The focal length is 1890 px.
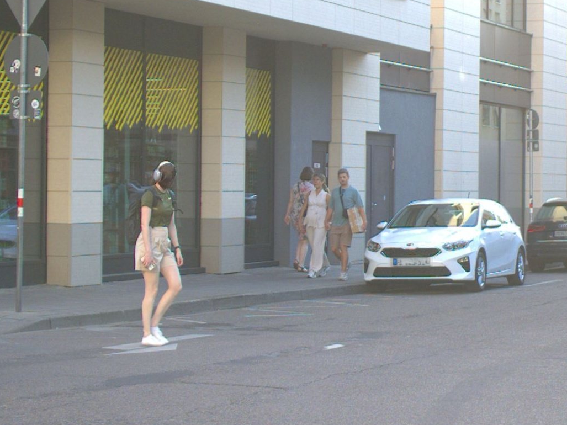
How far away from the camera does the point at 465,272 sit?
27.9 metres

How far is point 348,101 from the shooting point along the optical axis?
34077mm

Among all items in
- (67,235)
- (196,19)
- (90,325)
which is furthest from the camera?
(196,19)

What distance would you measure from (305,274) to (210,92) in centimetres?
341

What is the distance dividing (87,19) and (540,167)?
78.8 feet

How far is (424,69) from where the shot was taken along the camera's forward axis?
38.2 m

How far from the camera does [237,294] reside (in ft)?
80.7

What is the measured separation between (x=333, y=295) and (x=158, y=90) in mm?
3923

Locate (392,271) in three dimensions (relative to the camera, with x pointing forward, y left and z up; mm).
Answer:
(28479, -1641, -893)

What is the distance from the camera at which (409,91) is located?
37142 millimetres

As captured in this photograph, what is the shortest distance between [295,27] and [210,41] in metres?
1.34

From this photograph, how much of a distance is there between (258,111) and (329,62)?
133 inches

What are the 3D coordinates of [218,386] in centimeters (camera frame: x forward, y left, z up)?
(1459, 50, -133)

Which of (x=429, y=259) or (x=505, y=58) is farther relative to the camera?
(x=505, y=58)

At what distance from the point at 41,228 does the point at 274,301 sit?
10.6 ft

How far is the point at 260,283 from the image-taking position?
27542 millimetres

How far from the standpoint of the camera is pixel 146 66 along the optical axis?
27410 millimetres

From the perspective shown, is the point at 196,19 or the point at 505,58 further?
the point at 505,58

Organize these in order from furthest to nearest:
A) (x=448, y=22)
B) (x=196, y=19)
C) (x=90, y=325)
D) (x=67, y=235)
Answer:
(x=448, y=22) → (x=196, y=19) → (x=67, y=235) → (x=90, y=325)

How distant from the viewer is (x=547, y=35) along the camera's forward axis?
4720 centimetres

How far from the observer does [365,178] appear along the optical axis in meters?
30.0

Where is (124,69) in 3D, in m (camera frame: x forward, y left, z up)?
(26.51, 2.22, 1.98)

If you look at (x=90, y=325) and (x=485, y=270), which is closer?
(x=90, y=325)
